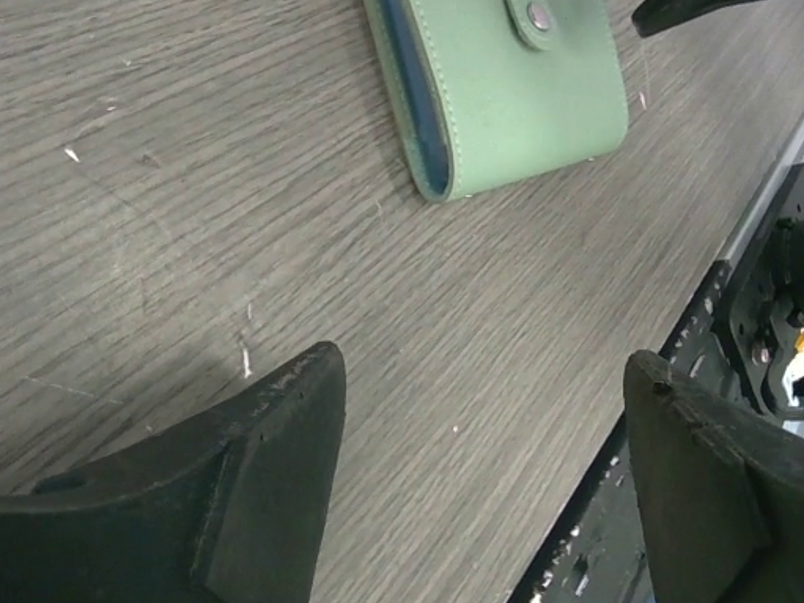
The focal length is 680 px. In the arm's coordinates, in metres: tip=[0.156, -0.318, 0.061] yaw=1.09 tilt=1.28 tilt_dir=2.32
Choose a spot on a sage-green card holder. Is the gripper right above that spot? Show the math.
Sage-green card holder: at (482, 7)
Spot straight below the gripper: (347, 381)
Gap right in the image ≈ 0.022 m
Gap up in the image ≈ 0.114 m
Image right, in the arm's axes = (cos(yaw), sin(yaw)) = (cos(1.09), sin(1.09)) = (0.462, 0.887)
Image up, in the arm's axes = (-sin(yaw), cos(yaw)) = (-0.887, 0.462)
Move = gap right × image right + gap up × image up = 0.022 × (0.462, 0.887) + 0.114 × (-0.887, 0.462) = (-0.091, 0.072) m
Goal = tip + move = (0.156, -0.318) + (-0.091, 0.072) = (0.065, -0.246) m
Length of the move = √((-0.091)² + 0.072²) = 0.116 m
Lined up (within 0.02 m)? 0.116 ≥ 0.02, so no
